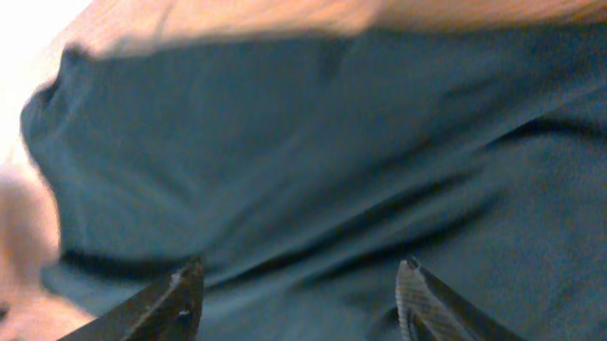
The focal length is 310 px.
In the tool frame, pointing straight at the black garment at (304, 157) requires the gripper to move down.
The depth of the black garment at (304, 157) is 25.9 cm.
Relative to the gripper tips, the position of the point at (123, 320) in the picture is lower.
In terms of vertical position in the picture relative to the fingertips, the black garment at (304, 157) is further up.
